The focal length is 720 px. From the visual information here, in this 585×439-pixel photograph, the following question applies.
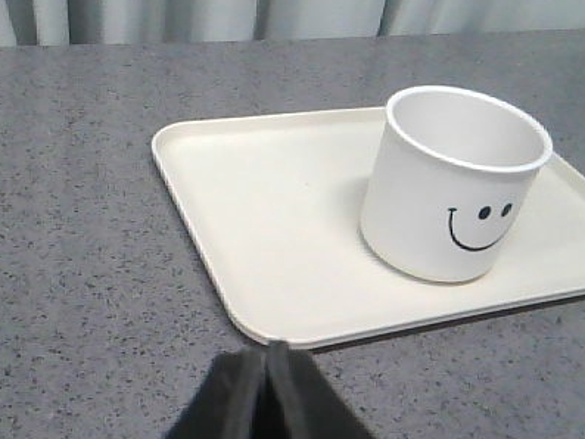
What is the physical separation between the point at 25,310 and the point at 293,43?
412 millimetres

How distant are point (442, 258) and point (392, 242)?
0.030 m

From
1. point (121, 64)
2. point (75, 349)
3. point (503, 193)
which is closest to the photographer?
point (75, 349)

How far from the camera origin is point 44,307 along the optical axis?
1.203 feet

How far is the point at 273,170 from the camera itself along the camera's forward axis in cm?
50.1

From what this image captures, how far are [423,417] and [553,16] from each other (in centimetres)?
62.7

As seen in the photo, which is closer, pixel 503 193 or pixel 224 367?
pixel 224 367

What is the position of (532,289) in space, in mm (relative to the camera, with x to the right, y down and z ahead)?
(144, 42, 443)

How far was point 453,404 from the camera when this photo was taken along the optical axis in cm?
36.3

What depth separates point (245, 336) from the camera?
375mm

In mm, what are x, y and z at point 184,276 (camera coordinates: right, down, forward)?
(-60, 32, 402)

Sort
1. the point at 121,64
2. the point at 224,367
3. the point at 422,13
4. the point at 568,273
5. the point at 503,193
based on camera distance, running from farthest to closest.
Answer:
1. the point at 422,13
2. the point at 121,64
3. the point at 568,273
4. the point at 503,193
5. the point at 224,367

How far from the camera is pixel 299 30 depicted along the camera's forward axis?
719 millimetres

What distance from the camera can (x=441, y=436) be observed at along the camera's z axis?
1.134 ft

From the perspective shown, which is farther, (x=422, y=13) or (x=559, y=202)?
(x=422, y=13)

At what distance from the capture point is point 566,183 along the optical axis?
0.548 metres

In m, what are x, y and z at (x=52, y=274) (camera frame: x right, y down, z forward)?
(-0.130, 0.030, 0.386)

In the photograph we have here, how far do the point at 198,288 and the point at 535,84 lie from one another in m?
0.443

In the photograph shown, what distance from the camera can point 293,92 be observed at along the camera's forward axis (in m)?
0.608

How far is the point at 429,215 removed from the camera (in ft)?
1.305

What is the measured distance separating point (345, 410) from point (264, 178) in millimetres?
399

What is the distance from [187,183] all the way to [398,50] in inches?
12.81
